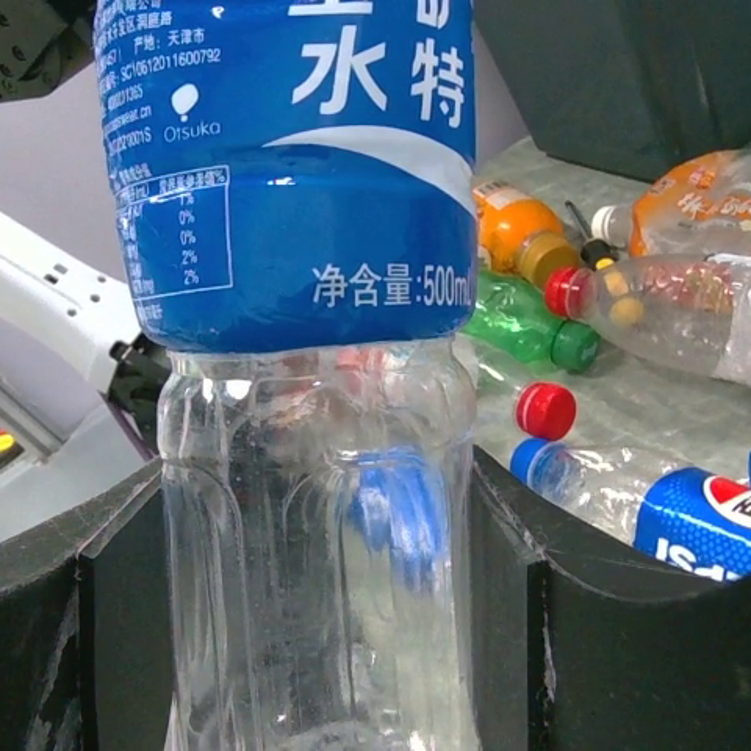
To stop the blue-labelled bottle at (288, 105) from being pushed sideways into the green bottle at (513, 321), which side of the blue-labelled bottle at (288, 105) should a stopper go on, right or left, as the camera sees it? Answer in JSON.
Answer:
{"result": "right"}
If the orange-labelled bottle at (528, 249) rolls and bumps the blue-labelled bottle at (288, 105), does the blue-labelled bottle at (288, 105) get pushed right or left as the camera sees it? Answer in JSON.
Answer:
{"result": "left"}
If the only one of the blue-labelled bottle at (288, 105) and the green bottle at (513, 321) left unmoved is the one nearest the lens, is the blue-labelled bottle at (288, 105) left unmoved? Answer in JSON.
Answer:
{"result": "yes"}
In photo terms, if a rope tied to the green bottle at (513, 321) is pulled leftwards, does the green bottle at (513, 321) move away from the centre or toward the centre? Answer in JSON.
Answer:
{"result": "toward the centre"}
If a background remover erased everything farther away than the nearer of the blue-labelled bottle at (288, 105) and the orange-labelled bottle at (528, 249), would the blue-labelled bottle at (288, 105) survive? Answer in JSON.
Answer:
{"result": "yes"}
